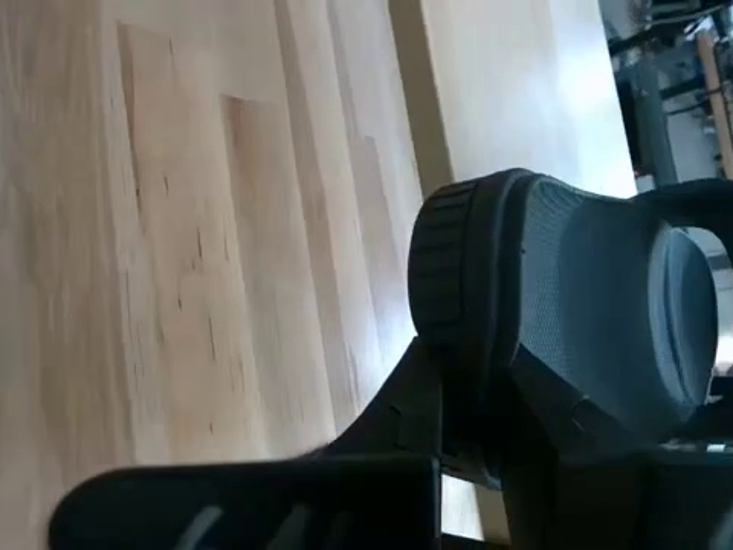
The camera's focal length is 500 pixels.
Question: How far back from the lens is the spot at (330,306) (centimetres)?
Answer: The depth is 29.6 centimetres.

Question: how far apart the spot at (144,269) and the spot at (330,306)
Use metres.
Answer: It comes to 0.105 metres.

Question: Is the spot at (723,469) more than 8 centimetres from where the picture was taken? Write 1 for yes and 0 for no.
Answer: 0

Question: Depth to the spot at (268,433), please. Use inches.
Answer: It's roughly 10.0 inches from the lens.

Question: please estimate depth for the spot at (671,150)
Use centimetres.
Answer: Maybe 244.8 centimetres.

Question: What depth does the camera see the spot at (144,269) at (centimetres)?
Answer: Somewhere near 22.6 centimetres.

